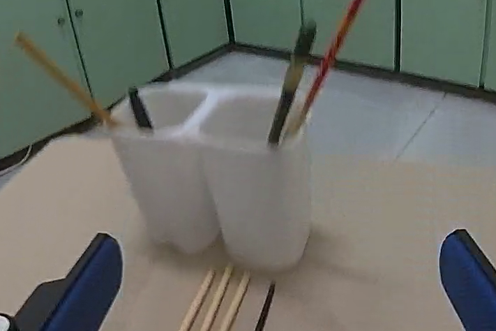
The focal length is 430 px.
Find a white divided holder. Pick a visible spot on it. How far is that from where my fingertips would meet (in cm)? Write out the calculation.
Where the fingertips would meet: at (284, 234), depth ~ 12.9 cm
White divided holder: at (162, 162), depth ~ 29.6 cm
Forward = object depth - fingertip depth = 29.6 - 12.9 = 16.7 cm
Right of the fingertips ~ -8.5 cm
Down from the fingertips ~ -0.3 cm
Straight-line distance = sqrt(forward**2 + right**2 + down**2) = sqrt(16.7**2 + (-8.5)**2 + (-0.3)**2) = 18.7 cm
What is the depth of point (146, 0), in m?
1.775
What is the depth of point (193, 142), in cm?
27.7
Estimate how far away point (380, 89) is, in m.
1.749
